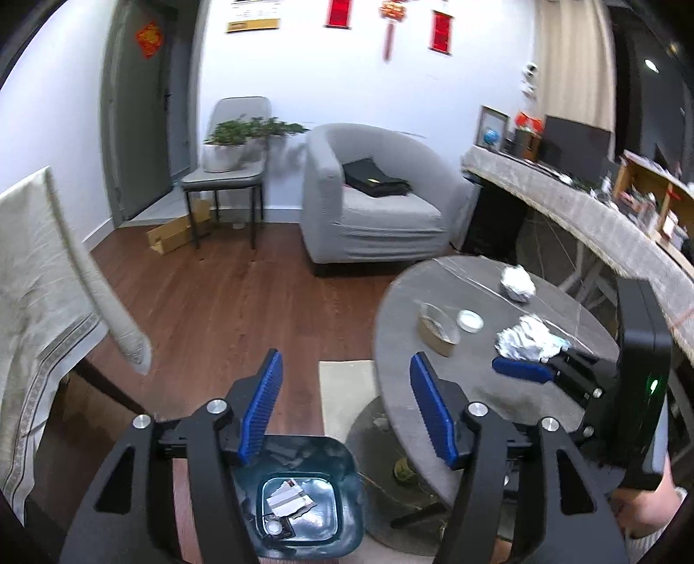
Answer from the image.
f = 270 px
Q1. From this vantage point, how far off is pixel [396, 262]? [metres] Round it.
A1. That's 1.42 m.

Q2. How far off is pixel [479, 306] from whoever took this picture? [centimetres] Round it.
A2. Estimated at 34 cm.

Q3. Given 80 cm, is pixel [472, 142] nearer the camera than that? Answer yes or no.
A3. No

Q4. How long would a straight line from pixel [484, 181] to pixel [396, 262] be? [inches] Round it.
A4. Close to 30 in.

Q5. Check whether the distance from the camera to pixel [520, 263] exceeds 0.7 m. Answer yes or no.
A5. Yes

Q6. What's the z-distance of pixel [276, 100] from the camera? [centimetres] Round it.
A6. About 120 cm.

